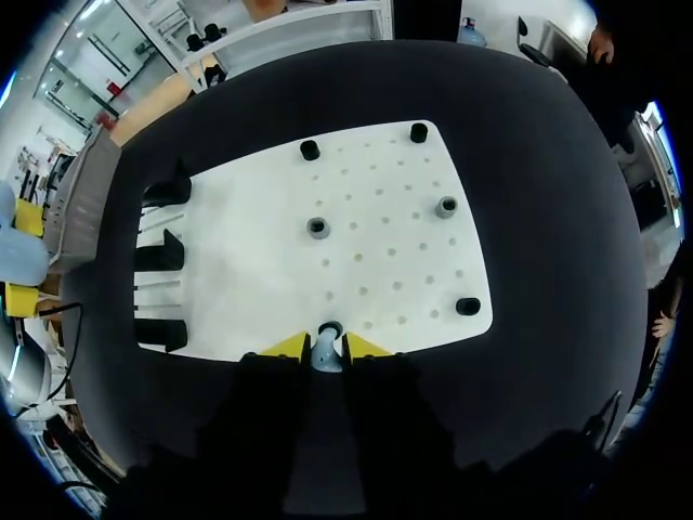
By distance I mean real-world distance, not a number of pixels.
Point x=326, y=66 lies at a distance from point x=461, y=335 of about 28 centimetres.
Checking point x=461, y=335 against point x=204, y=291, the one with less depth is point x=461, y=335.
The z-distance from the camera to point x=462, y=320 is 12 centimetres.
